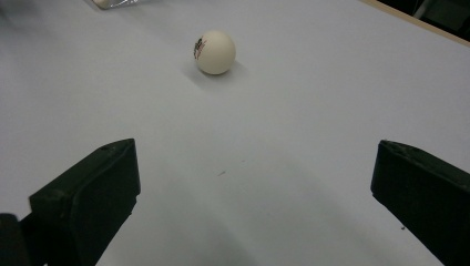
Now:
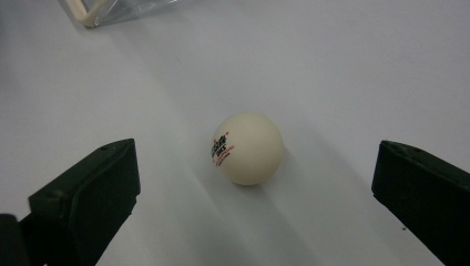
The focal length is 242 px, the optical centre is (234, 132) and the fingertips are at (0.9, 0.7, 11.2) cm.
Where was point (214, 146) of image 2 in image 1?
[195, 45]
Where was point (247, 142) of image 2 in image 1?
[215, 43]
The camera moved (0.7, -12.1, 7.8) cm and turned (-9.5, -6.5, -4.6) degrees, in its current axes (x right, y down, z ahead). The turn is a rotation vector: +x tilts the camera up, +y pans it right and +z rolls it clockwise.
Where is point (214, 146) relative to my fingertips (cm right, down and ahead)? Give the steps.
In image 1: (195, 45)
Lens distortion: small
Without the rotation = (195, 45) rotated by (9.5, 6.5, 4.6) degrees = (230, -4)
Disparity in y = -4 - 146 = -150 px
Pixels from centre = -4 - 132 = -136 px
Depth = (focal length × move down - pixels from centre × move ahead) / disparity = (242 × (-12.1) - (-136) × 7.8) / (-150) = (-2928.2 - (-1060.8)) / (-150) = -1867.4 / (-150) = 12.4 cm
Right of the camera = (x - centre x) × depth / focal length = (214 - 234) × 12.4 / 242 = -1.0 cm
Down from the camera = (y - centre y) × depth / focal length = (146 - 132) × 12.4 / 242 = 0.7 cm
From the fingertips = (right, down, depth) - fingertips = (-1.0, 0.7, 12.4) - (0.9, 0.7, 11.2) = (-1.9, 0.0, 1.2) cm
Would the fingertips close on that exact spot? maybe
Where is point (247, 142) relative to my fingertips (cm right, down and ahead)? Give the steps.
In image 1: (215, 43)
Lens distortion: small
Without the rotation = (215, 43) rotated by (9.5, 6.5, 4.6) degrees = (252, -6)
Disparity in y = -6 - 142 = -148 px
Pixels from centre = -6 - 132 = -138 px
Depth = (focal length × move down - pixels from centre × move ahead) / disparity = (242 × (-12.1) - (-138) × 7.8) / (-148) = (-2928.2 - (-1076.4)) / (-148) = -1851.8 / (-148) = 12.5 cm
Right of the camera = (x - centre x) × depth / focal length = (247 - 234) × 12.5 / 242 = 0.7 cm
Down from the camera = (y - centre y) × depth / focal length = (142 - 132) × 12.5 / 242 = 0.5 cm
From the fingertips = (right, down, depth) - fingertips = (0.7, 0.5, 12.5) - (0.9, 0.7, 11.2) = (-0.2, -0.2, 1.3) cm
Would the fingertips close on that exact spot? maybe
